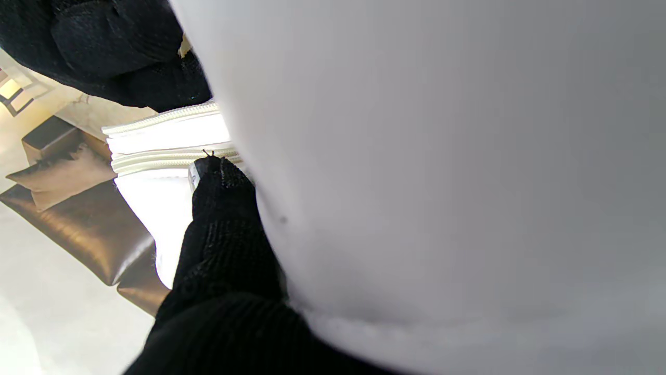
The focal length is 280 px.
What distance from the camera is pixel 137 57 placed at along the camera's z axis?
10.6 centimetres

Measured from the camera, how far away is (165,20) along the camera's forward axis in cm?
10.1

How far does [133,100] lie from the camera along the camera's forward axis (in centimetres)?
14.0

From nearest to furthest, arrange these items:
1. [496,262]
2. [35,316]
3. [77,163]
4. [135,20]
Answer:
[496,262], [135,20], [35,316], [77,163]

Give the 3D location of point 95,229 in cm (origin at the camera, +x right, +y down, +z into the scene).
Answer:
(-43.2, 6.2, 52.8)

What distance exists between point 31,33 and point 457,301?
0.572 ft

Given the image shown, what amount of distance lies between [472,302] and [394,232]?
1.04 inches

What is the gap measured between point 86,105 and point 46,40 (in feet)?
1.882

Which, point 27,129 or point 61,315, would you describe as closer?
point 61,315

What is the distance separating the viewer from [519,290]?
73 millimetres

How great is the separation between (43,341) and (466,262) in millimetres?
587

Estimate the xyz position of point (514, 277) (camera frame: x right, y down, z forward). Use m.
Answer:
(0.049, 0.021, 0.073)

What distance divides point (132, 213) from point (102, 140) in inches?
9.90

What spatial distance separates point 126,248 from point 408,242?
57.4 centimetres

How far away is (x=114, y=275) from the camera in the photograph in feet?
1.532

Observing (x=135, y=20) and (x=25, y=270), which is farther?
(x=25, y=270)

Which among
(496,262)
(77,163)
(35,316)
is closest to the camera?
(496,262)

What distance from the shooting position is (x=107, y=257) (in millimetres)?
489

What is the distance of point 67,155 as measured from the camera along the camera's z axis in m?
0.658

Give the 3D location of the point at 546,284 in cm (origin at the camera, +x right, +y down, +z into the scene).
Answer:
(5.7, 2.2, 7.2)

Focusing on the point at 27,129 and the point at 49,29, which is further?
the point at 27,129

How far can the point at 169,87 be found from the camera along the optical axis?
0.448ft

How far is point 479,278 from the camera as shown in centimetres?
7.4
